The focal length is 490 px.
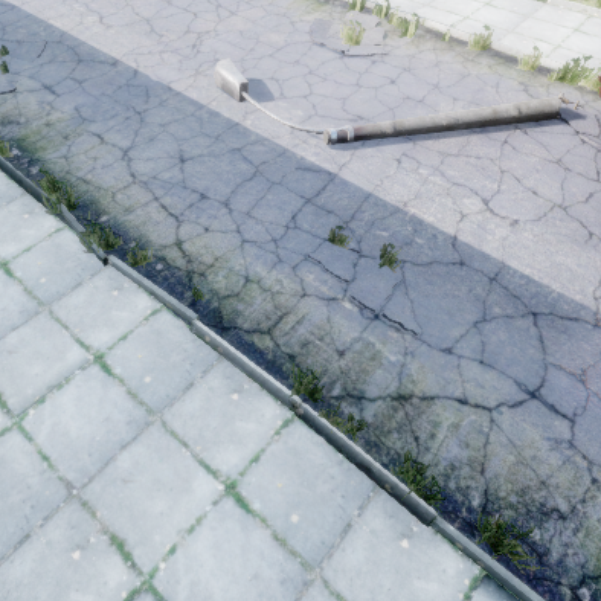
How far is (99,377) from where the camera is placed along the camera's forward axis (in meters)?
5.04

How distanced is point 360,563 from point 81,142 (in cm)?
695

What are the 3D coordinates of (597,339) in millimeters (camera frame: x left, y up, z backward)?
(-3297, -415, -6167)

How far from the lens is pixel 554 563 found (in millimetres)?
4645

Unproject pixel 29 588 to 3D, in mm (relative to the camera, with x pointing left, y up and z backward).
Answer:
(2245, -2372, -3875)

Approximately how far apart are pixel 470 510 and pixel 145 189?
18.2 feet

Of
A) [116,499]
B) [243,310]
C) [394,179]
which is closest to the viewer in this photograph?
[116,499]

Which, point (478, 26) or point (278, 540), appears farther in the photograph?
point (478, 26)

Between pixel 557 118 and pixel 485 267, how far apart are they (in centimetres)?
405

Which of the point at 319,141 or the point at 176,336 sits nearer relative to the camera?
the point at 176,336

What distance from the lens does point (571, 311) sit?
6.37 m

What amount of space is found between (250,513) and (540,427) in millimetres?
3030

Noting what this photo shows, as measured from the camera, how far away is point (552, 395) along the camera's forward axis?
564 cm

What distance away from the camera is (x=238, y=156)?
24.8 ft

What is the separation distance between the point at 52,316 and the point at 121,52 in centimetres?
652

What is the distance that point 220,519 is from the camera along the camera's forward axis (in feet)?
14.5

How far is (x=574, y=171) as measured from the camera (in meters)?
8.10

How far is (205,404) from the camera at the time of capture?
5029mm

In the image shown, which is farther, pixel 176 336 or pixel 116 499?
pixel 176 336

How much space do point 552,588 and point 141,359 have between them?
4.22 m

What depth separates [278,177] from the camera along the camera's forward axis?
733 cm

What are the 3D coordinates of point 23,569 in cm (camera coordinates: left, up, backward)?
(234, -227, -394)

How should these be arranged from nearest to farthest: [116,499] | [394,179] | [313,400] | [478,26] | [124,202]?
[116,499] < [313,400] < [124,202] < [394,179] < [478,26]
